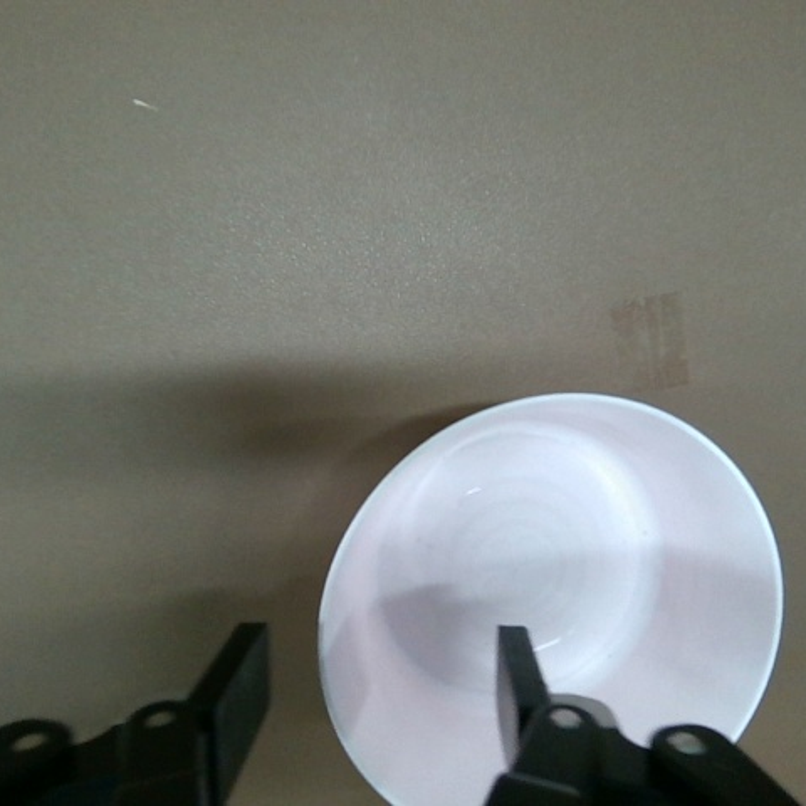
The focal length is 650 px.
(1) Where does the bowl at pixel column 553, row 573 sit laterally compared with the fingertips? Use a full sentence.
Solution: With respect to the gripper tips, the lateral displacement of the bowl at pixel column 553, row 573 is 5.1 centimetres to the right.
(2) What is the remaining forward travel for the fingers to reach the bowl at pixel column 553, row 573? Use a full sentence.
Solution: Moving straight along its axis, the tool tip reaches the level of the bowl at pixel column 553, row 573 after 4.1 centimetres.
